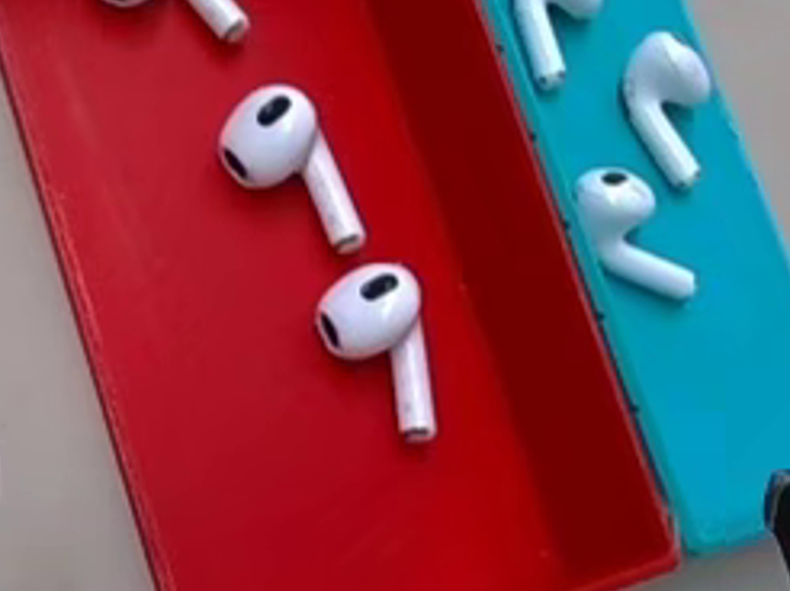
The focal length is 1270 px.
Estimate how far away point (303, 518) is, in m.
0.204
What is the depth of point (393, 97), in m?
0.233
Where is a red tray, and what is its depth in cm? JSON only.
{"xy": [325, 554], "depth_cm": 20.4}
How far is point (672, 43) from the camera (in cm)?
24.8
